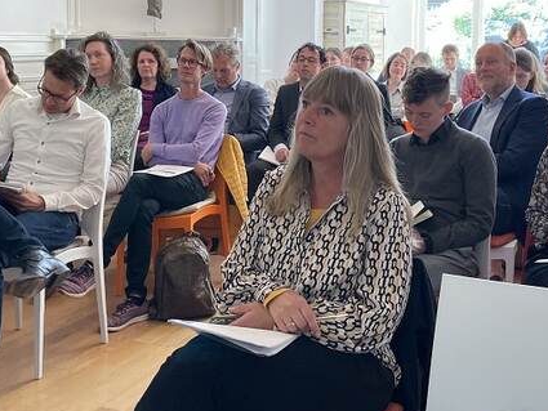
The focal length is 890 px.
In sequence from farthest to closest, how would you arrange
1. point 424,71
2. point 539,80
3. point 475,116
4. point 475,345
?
point 539,80 > point 475,116 > point 424,71 > point 475,345

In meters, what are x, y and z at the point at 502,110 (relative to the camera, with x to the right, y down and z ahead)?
(1.03, -0.43, 4.00)

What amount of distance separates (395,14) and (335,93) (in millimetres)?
11199

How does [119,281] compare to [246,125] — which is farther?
[246,125]

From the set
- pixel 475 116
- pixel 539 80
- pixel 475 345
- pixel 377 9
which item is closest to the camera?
pixel 475 345

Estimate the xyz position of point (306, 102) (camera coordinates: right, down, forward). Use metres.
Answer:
(0.08, -0.25, 2.16)

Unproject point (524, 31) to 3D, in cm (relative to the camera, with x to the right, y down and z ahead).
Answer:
(241, -167, 853)

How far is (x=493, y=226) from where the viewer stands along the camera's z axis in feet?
10.9

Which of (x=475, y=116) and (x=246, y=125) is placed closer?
(x=475, y=116)

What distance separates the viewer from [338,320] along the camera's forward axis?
1.97 meters

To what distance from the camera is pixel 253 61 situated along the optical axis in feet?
29.7

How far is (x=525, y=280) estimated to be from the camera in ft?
10.5

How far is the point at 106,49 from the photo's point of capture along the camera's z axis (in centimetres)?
484

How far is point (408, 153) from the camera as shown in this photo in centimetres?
335

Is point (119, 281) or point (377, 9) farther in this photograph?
point (377, 9)

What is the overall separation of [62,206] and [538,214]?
6.21 ft

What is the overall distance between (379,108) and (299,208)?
312mm

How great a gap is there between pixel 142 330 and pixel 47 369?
0.62 m

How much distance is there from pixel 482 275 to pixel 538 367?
1.56 m

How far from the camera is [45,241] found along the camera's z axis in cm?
360

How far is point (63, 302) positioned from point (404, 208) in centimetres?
291

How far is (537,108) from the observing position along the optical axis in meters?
3.89

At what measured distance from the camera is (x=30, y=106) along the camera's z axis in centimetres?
398
